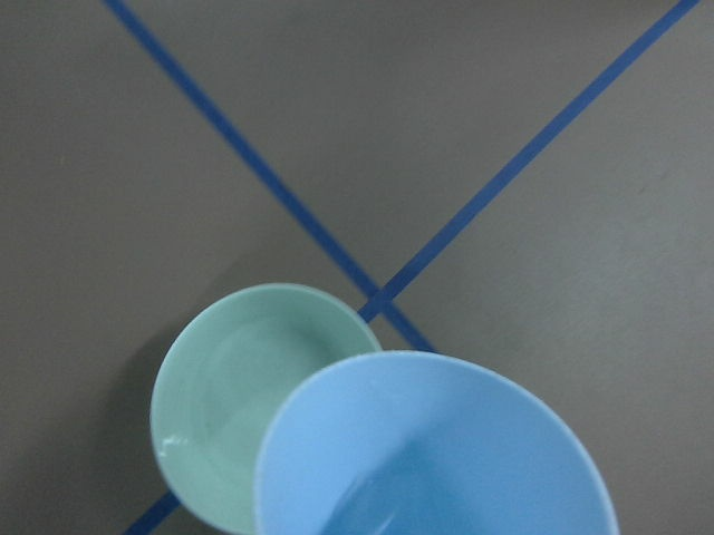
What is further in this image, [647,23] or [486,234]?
[647,23]

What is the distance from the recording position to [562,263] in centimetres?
35.4

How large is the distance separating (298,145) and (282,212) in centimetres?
5.1

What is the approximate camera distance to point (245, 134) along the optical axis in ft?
1.168

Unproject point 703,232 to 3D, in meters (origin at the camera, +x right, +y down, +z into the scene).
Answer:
(0.252, -0.024, 0.373)

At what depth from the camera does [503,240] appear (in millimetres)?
354

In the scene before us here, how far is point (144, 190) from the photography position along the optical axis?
13.31 inches

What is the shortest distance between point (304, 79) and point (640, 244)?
0.268 metres

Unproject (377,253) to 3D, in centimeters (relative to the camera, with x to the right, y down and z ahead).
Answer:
(1.4, -0.8, 34.3)

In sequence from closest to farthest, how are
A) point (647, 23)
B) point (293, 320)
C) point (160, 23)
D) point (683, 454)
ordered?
point (293, 320) < point (683, 454) < point (160, 23) < point (647, 23)

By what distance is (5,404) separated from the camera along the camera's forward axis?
0.969 ft

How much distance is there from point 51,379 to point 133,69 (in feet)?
0.701

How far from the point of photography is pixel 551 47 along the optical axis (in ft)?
1.317

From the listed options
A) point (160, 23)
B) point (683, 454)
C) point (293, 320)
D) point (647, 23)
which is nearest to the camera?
point (293, 320)

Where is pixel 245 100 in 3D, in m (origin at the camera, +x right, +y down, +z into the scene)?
(-0.078, -0.116, 0.363)

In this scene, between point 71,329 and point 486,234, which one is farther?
point 486,234

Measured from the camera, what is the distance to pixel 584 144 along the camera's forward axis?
1.252ft

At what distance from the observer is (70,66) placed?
0.355 metres

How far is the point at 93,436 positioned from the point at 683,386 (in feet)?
1.219

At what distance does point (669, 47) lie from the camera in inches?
16.27

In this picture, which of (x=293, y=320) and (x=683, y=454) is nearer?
(x=293, y=320)

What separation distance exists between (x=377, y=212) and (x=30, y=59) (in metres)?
0.262

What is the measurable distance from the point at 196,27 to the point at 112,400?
264 mm
